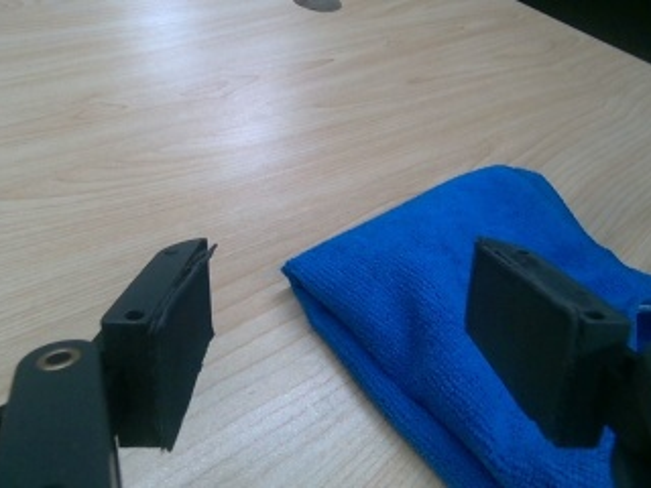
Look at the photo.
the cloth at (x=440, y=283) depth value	18 cm
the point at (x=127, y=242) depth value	20 cm
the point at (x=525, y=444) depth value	15 cm
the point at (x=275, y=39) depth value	37 cm
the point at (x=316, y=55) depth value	36 cm
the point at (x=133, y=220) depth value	21 cm
